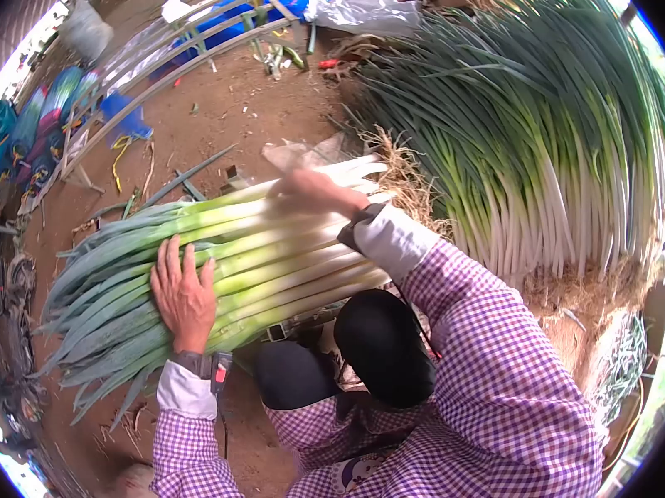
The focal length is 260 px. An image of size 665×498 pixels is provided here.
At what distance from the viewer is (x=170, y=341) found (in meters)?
0.34

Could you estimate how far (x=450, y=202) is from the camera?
29.24 inches

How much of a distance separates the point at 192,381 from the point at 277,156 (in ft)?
2.61

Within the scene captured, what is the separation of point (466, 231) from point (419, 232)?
49.9 cm

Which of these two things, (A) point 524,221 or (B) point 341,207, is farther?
(A) point 524,221

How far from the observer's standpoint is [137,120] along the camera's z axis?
947 mm

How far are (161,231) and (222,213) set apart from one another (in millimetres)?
116

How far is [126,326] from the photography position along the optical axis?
316mm

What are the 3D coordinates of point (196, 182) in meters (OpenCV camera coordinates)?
(-0.542, -0.266, 0.896)

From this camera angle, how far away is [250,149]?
2.950 ft

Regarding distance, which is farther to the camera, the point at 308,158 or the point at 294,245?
the point at 308,158

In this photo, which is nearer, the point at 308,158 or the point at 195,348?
the point at 195,348

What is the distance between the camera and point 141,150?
94.0 centimetres

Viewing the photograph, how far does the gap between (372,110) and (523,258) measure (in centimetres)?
71.8

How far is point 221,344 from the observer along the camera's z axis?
0.37 meters

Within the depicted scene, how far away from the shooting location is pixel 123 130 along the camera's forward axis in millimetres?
950

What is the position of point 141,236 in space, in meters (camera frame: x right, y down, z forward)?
(-0.329, -0.018, 0.350)

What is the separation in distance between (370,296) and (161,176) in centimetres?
105.2

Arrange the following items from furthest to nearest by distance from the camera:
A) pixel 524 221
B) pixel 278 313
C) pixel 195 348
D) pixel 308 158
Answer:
pixel 308 158 → pixel 524 221 → pixel 278 313 → pixel 195 348

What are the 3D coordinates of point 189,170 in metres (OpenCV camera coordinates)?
(-0.583, -0.320, 0.889)

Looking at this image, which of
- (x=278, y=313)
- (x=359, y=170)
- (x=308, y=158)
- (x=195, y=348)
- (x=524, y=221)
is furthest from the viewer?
(x=308, y=158)

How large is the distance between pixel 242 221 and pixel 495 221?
69.1cm

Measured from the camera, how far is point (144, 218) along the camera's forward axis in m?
0.41
